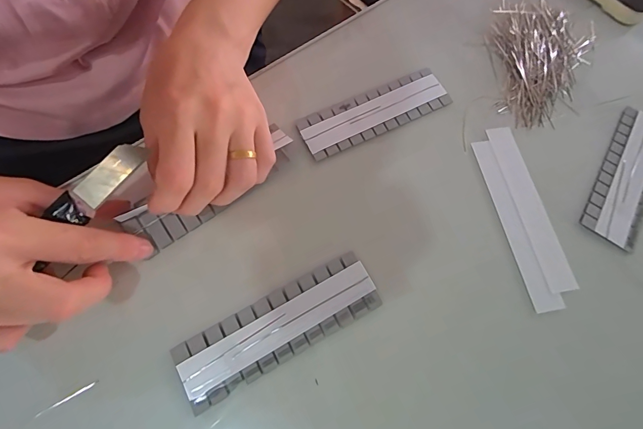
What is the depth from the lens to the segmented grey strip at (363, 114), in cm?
30.1
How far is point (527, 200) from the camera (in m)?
0.275
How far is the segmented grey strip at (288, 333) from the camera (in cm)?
23.4
